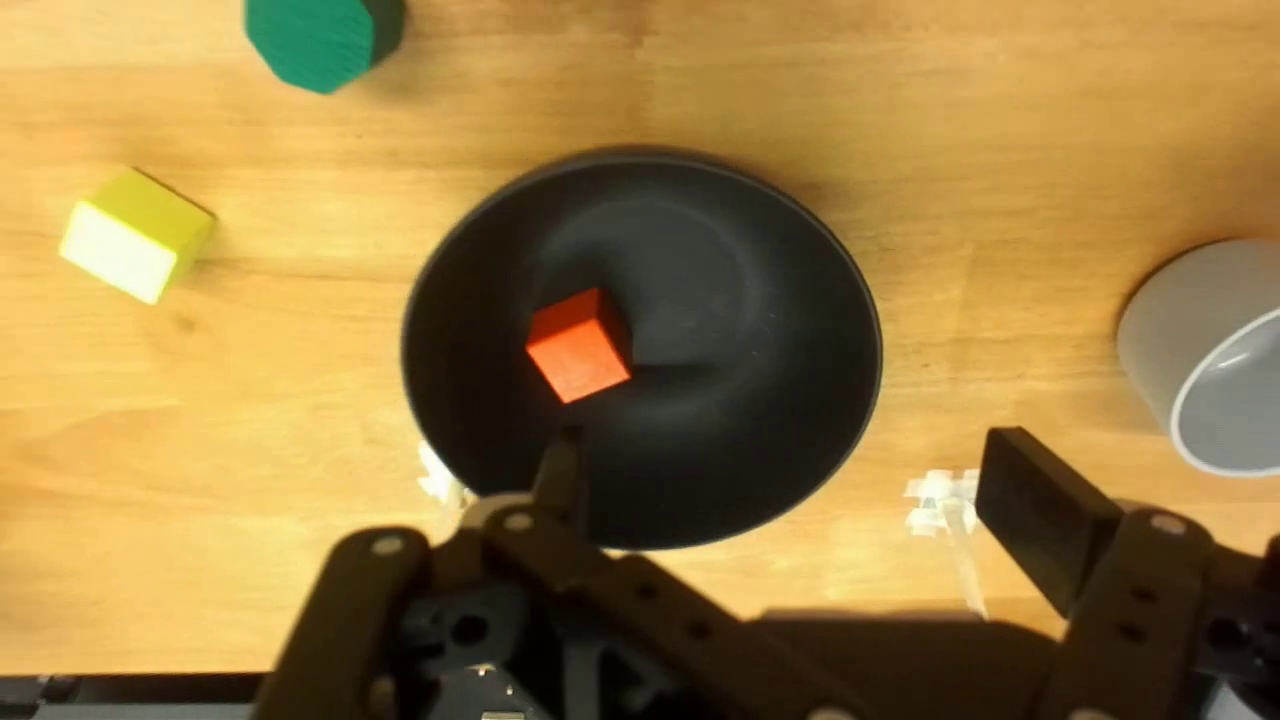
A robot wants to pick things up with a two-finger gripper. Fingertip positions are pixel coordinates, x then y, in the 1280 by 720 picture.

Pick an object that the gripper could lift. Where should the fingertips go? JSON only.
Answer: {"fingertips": [[929, 550], [987, 538]]}

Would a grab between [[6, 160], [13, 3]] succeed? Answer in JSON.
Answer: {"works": false, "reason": "misses"}

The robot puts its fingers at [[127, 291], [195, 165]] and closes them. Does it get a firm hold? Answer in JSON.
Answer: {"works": true}

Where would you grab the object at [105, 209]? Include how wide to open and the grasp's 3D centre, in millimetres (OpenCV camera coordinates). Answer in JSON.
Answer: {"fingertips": [[75, 183], [224, 267]], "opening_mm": 58, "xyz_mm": [-194, -54, 291]}

